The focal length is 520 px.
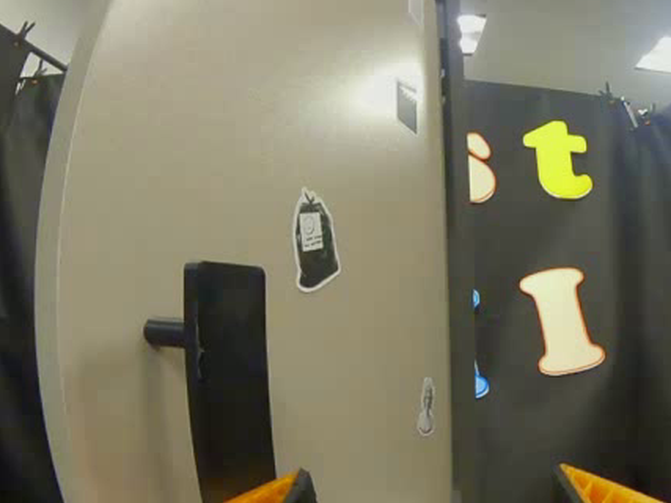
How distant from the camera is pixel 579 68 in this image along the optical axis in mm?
3014

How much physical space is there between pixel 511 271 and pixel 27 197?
1.200 meters

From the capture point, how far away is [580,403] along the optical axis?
99.7 cm

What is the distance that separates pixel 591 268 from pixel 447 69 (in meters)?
0.900

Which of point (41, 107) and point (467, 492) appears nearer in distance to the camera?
point (467, 492)

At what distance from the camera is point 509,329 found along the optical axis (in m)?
1.087

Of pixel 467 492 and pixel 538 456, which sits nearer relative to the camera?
pixel 467 492

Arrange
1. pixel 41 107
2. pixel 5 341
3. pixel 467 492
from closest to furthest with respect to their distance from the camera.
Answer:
pixel 467 492
pixel 5 341
pixel 41 107

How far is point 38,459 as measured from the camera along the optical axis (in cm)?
86.4

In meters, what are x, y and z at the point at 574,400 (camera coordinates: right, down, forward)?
(0.532, 0.391, 1.002)

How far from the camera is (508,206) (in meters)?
1.212

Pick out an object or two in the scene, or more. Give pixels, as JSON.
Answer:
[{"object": "black handle", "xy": [222, 396]}]

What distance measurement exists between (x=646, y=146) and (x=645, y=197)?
0.197 metres

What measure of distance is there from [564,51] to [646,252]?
8.001ft

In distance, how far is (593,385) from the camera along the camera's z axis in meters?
1.009

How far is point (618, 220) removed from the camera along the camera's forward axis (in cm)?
117.8

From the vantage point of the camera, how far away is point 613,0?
87.18 inches

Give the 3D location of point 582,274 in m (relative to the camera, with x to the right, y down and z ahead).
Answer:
(0.603, 0.065, 1.124)
